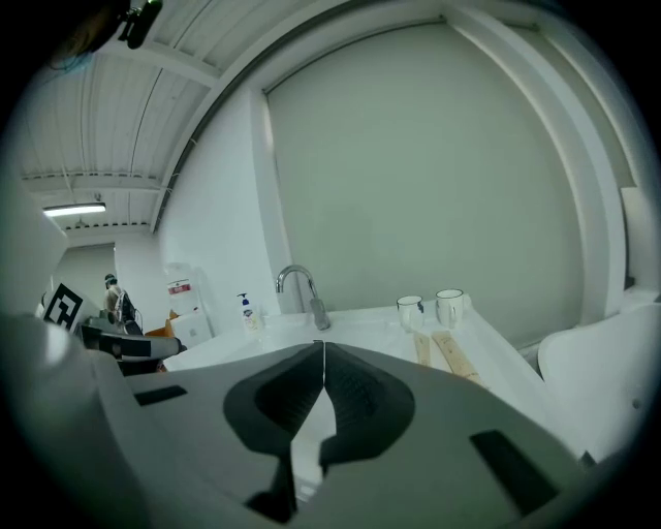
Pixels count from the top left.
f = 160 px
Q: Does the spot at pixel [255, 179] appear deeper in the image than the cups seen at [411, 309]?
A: Yes
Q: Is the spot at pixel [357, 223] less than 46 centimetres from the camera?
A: No
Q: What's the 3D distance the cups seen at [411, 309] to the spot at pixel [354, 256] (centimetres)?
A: Approximately 36.3 centimetres
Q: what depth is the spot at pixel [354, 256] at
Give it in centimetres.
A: Approximately 69.9 centimetres
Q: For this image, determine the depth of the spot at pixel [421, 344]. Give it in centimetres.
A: Approximately 34.6 centimetres
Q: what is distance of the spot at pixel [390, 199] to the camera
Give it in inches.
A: Approximately 23.7 inches
